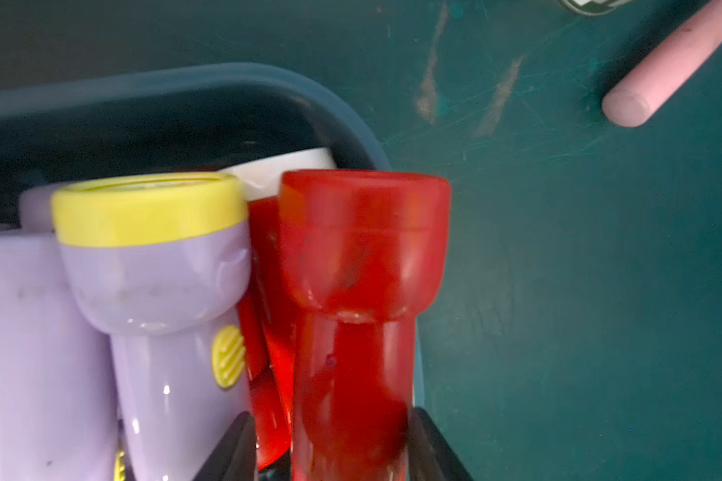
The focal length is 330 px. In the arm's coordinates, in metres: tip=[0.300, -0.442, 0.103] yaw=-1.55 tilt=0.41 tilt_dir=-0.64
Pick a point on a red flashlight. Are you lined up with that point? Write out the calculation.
Red flashlight: pixel (353, 267)
Where the gripper would land: (330, 407)
Offset right in the image: about 0.003 m
Offset up in the image: about 0.042 m
Image right, in the arm's axes = (cos(yaw), sin(yaw)) = (cos(-1.55), sin(-1.55)) = (0.021, -1.000)
Image up, in the arm's axes = (-sin(yaw), cos(yaw)) = (1.000, 0.021)
Move = offset right * image right + offset up * image up = 0.003 * (0.021, -1.000) + 0.042 * (1.000, 0.021) = (0.042, -0.002) m
Goal = tip + move = (0.300, -0.442) + (0.042, -0.002) = (0.342, -0.444) m
Distance to move = sqrt(0.042^2 + (-0.002)^2) = 0.042 m
Lined up (within 0.02 m)? 0.042 >= 0.02, so no
